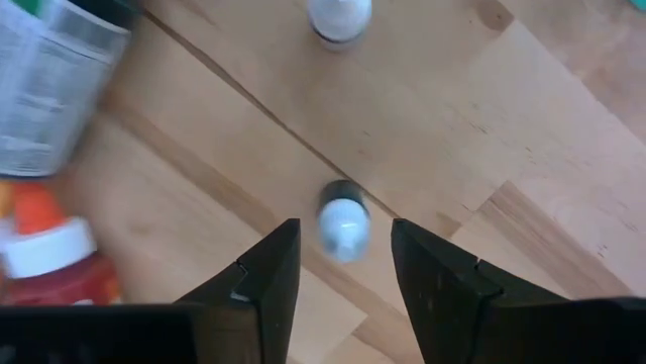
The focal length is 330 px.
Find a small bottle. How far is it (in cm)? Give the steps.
Position in the image: (344, 216)
Endpoints: (318, 221), (369, 221)
Apparent span = 369 − 318 = 51 px
Physical span ≈ 1.8 cm
Distance from the camera = focal length × physical span / apparent span = 330 × 1.8 / 51 = 11.6 cm
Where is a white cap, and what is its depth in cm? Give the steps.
Position in the image: (38, 253)
Endpoints: (43, 232), (54, 270)
Apparent span = √((54 − 43)² + (270 − 232)²) = 40 px
Physical span ≈ 1.5 cm
Distance from the camera = focal length × physical span / apparent span = 330 × 1.5 / 40 = 12.4 cm
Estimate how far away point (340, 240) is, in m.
0.112
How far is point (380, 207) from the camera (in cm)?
14.1
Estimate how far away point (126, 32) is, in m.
0.112
